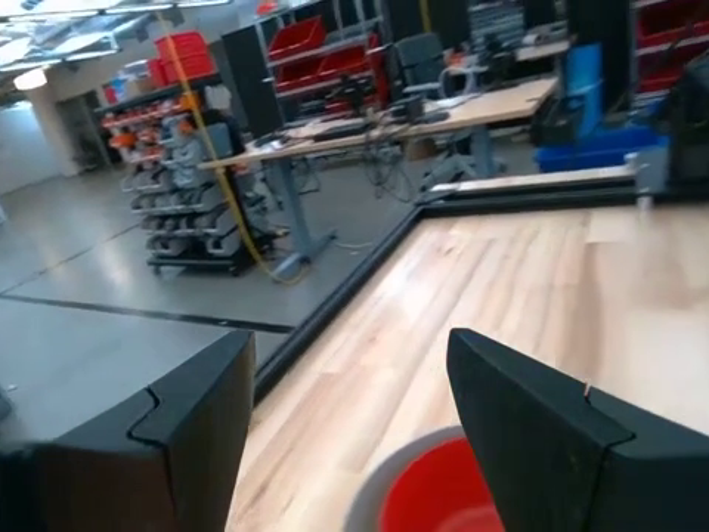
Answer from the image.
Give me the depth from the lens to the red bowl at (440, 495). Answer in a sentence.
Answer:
In camera coordinates, the red bowl at (440, 495) has a depth of 0.27 m.
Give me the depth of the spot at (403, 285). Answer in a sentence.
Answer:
In camera coordinates, the spot at (403, 285) has a depth of 0.62 m.
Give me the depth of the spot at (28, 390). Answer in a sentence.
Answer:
In camera coordinates, the spot at (28, 390) has a depth of 2.33 m.
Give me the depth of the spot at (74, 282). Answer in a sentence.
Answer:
In camera coordinates, the spot at (74, 282) has a depth of 3.75 m.
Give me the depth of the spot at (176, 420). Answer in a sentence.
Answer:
In camera coordinates, the spot at (176, 420) has a depth of 0.06 m.
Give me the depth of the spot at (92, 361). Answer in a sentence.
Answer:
In camera coordinates, the spot at (92, 361) has a depth of 2.48 m.
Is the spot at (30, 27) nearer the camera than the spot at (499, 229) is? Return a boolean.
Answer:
False
